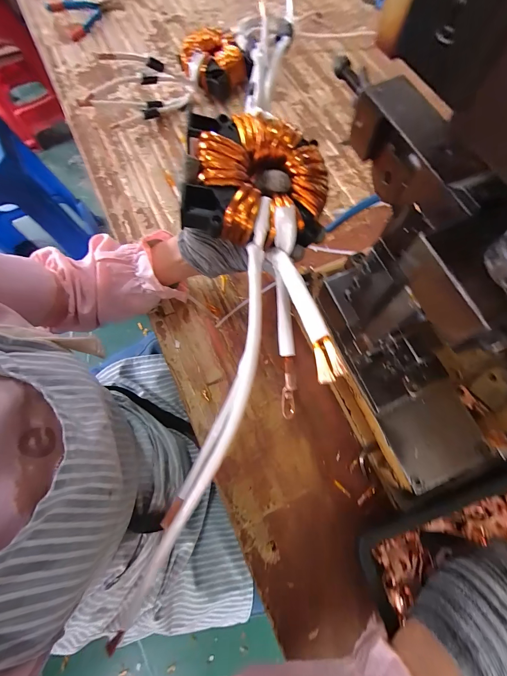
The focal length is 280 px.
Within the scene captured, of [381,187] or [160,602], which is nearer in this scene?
[381,187]

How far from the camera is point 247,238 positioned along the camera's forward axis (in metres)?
0.255

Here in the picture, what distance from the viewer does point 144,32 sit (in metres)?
0.619

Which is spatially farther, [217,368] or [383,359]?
[217,368]

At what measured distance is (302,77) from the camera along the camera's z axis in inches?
21.57

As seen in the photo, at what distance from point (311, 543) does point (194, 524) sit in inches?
8.62

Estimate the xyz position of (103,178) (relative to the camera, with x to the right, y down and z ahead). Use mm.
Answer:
(-254, -269, 478)

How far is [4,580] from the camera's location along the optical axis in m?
0.168

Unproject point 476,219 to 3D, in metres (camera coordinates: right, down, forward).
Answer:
(0.115, -0.061, 0.147)

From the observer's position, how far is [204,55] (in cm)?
50.0

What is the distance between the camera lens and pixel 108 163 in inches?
19.19

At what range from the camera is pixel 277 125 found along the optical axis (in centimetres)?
25.7

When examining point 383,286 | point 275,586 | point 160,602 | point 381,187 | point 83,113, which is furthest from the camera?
point 83,113

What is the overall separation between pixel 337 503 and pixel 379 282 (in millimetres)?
268

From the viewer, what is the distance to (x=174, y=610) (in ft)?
1.380

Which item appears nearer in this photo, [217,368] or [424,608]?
[424,608]

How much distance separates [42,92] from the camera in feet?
4.693

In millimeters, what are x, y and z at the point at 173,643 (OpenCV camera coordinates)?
(-235, 892, 827)

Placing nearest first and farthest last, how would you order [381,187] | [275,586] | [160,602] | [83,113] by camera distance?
[381,187], [275,586], [160,602], [83,113]

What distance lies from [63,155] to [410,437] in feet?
6.040

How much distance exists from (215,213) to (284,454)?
27.9 centimetres

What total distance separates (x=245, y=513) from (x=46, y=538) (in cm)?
19.8

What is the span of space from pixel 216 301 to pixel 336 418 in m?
0.229
